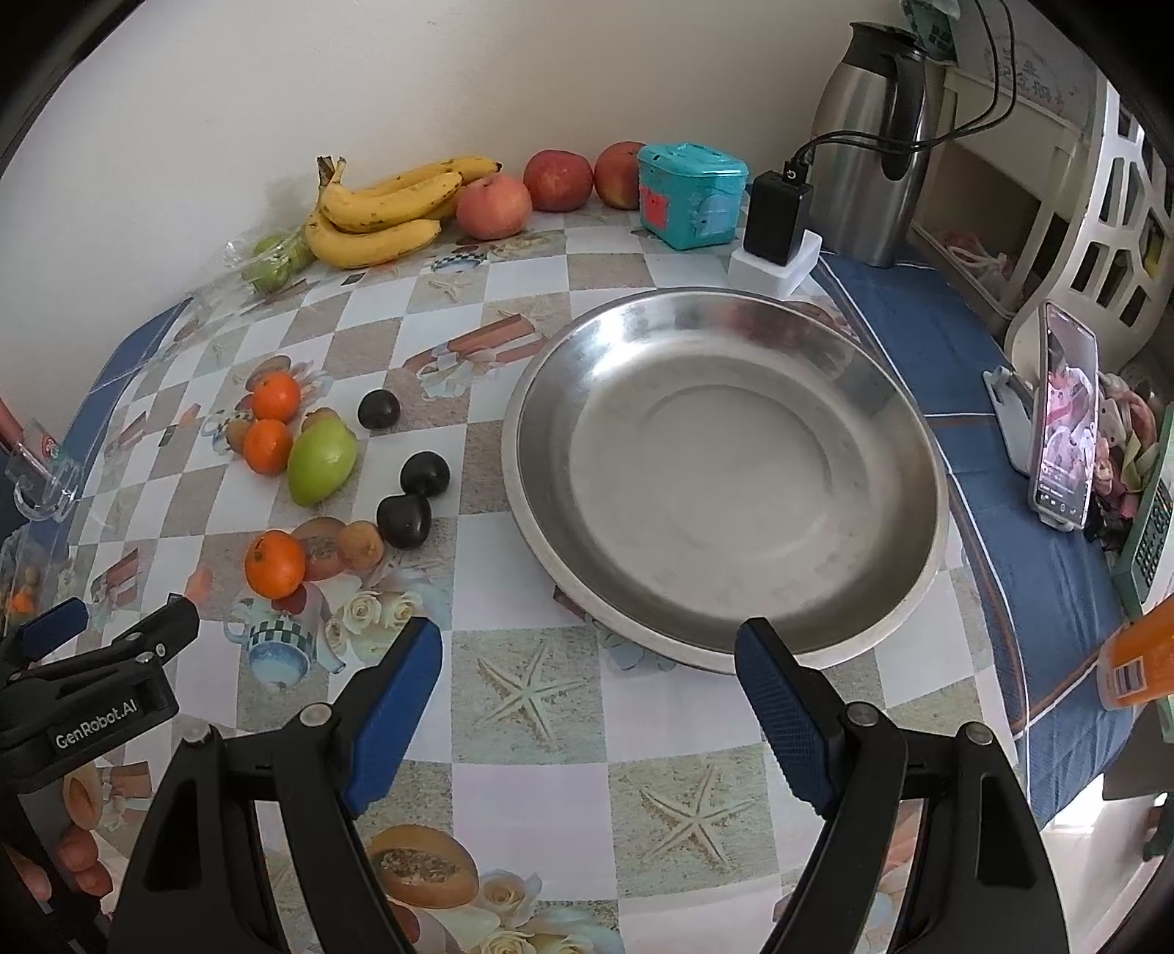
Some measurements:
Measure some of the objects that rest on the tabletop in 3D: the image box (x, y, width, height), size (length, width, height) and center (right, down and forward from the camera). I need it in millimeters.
1. small orange fruit: [244, 530, 62, 70]; [36, 29, 28]; [-162, 47, 194] mm
2. green pear: [286, 417, 72, 89]; [49, 30, 33]; [-150, -7, 225] mm

